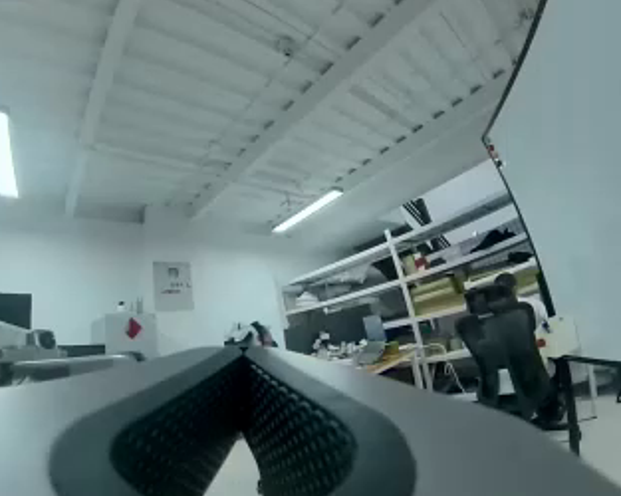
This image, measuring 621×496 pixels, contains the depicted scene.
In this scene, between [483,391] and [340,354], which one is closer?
[483,391]

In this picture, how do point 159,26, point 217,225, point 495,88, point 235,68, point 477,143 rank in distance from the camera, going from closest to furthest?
1. point 159,26
2. point 235,68
3. point 495,88
4. point 477,143
5. point 217,225

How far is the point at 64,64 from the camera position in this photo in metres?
1.251

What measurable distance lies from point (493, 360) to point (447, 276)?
3.712 feet

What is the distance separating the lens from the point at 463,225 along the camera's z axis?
124.50 inches

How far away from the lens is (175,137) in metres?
2.261

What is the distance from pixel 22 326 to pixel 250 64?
9.174 feet

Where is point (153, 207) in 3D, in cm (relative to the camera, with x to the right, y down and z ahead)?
(-185.7, -45.8, 322.9)

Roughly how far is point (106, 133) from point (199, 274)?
6.376ft

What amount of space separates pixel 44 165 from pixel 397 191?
3.995m

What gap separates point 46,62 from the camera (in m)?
1.178

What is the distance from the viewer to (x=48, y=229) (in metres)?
2.398

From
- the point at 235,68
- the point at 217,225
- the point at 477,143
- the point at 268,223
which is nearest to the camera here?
the point at 235,68

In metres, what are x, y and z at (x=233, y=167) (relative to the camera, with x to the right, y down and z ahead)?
(-0.758, -0.799, 2.841)

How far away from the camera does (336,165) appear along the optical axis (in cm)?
339.8

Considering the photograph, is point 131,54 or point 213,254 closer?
point 131,54

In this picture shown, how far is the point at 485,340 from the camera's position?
1.795m

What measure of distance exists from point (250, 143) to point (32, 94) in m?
1.865

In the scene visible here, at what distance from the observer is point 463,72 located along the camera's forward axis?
7.642ft

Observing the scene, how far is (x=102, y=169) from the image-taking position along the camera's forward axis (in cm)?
235.8

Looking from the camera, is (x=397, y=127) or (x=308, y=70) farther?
(x=397, y=127)

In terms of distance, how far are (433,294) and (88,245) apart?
3541mm

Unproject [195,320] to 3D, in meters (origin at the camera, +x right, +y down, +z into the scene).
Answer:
(-1.251, 0.840, 3.182)
